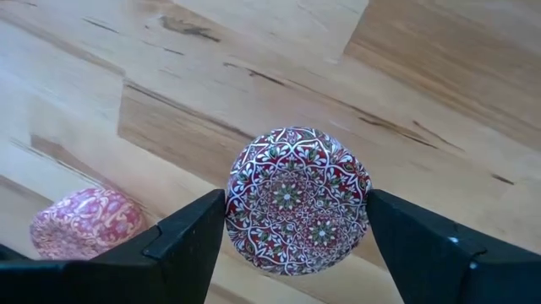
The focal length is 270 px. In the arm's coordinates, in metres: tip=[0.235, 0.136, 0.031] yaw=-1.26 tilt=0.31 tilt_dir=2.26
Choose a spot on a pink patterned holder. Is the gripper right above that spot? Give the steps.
Pink patterned holder: pixel (298, 198)
Going straight down, the gripper lands at: (302, 199)
Error right in the picture ≈ 0.000 m
Error up in the picture ≈ 0.003 m
Picture right, in the arm's axes = (cos(yaw), sin(yaw)) = (cos(-1.26), sin(-1.26)) = (0.306, -0.952)
Picture up, in the arm's axes = (-sin(yaw), cos(yaw)) = (0.952, 0.306)
Move = error right * picture right + error up * picture up = 0.000 * (0.306, -0.952) + 0.003 * (0.952, 0.306) = (0.003, 0.001) m
Goal = tip + move = (0.235, 0.136) + (0.003, 0.001) = (0.238, 0.137) m
Distance to move = sqrt(0.003^2 + 0.001^2) = 0.003 m
Lined up (within 0.02 m)? 0.003 < 0.02, so yes
